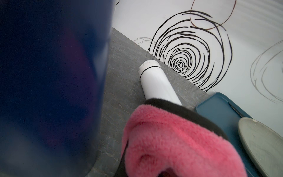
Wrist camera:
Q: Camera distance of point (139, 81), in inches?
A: I'd estimate 11.4 inches.
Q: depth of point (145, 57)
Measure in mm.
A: The camera is 401 millimetres from point (145, 57).
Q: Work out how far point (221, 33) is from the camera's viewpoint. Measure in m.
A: 0.324 metres from the camera.
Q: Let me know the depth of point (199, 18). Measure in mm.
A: Around 340 millimetres.
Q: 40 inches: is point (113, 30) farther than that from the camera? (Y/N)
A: N
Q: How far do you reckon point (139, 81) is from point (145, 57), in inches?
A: My estimate is 6.0 inches.
